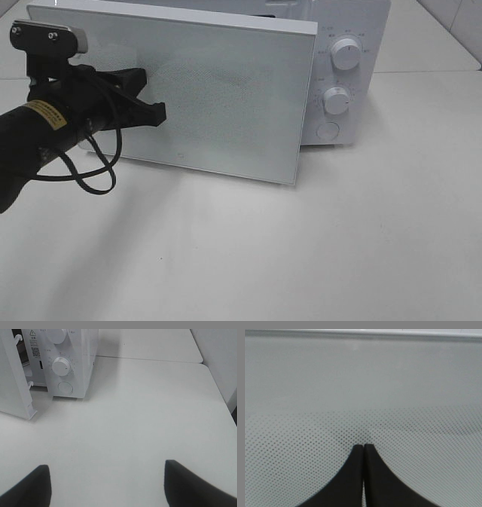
how far forward must the claw go to be level with the white microwave at (71,363)

0.368 m

Does the white microwave at (71,363) lie on the left-hand or right-hand side of the gripper?

left

In the wrist cam, what up/down offset separates the end effector's pointing axis from the white microwave at (71,363)?

up: 0.029 m

